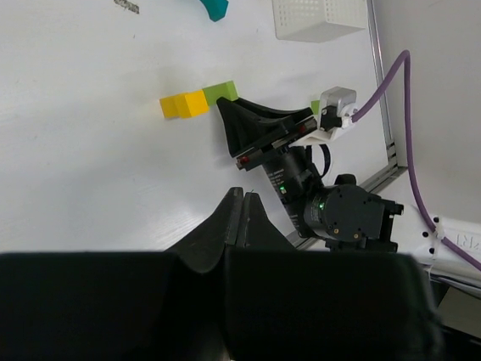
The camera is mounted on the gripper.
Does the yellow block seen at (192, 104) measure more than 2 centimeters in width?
Yes
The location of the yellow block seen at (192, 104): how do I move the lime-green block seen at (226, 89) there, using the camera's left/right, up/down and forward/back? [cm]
3.2 centimeters left, 2.6 centimeters down and 4.8 centimeters back
